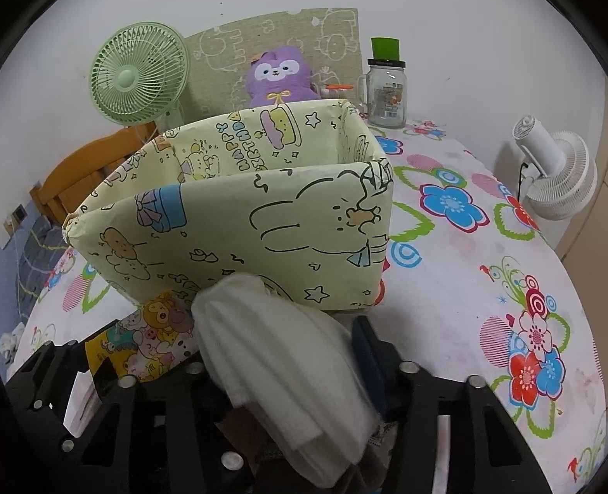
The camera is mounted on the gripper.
Which is further off, the yellow cartoon-print packet @ (148,337) or the purple plush @ (278,77)?
purple plush
What distance is the pale green cartoon-print fabric box @ (234,228) from the camera at? I need it in cm. Digits only.
9.6
Can you estimate how far the purple plush @ (278,77) is from the spot at (182,348)? I need it in cm. Digits only.
46.8
Report the depth value at the spot at (182,316). I need it in cm. Digits only.
11.2
depth from camera for the spot at (238,417)
I need it in cm. Digits only.
9.7
Let me know the depth of the spot at (499,259). I need it in cm. Digits only.
15.7
I need to know which of the spot at (347,170) and the spot at (182,348) is farther from the camera.
spot at (182,348)
